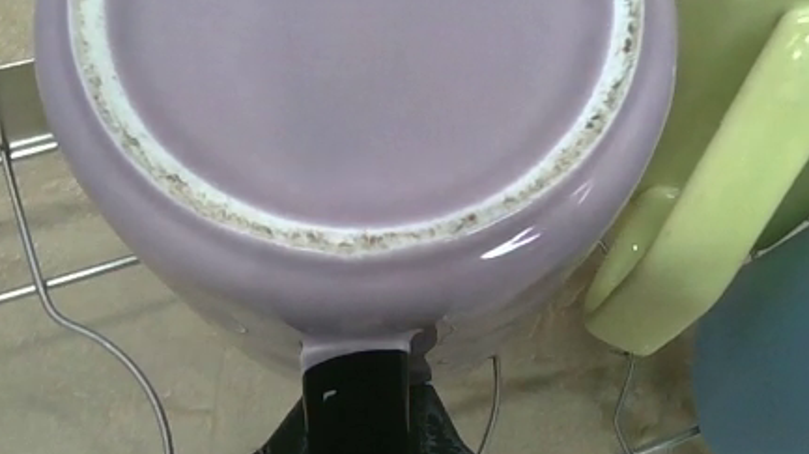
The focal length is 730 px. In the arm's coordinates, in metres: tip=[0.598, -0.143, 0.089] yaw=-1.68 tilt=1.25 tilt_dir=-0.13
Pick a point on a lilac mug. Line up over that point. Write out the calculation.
Lilac mug: pixel (357, 62)
Where the gripper would land: (374, 401)
Error right in the picture: about -0.005 m
Error up in the picture: about 0.026 m
Picture right, in the arm's axes = (cos(yaw), sin(yaw)) = (cos(-1.68), sin(-1.68)) = (-0.109, -0.994)
Picture up, in the arm's axes = (-sin(yaw), cos(yaw)) = (0.994, -0.109)
Move = error right * picture right + error up * picture up = -0.005 * (-0.109, -0.994) + 0.026 * (0.994, -0.109) = (0.026, 0.002) m
Target = tip + move = (0.598, -0.143) + (0.026, 0.002) = (0.624, -0.141) m
Length of the move = sqrt(0.026^2 + 0.002^2) = 0.026 m
Already lined up (within 0.02 m)? 0.026 >= 0.02, so no
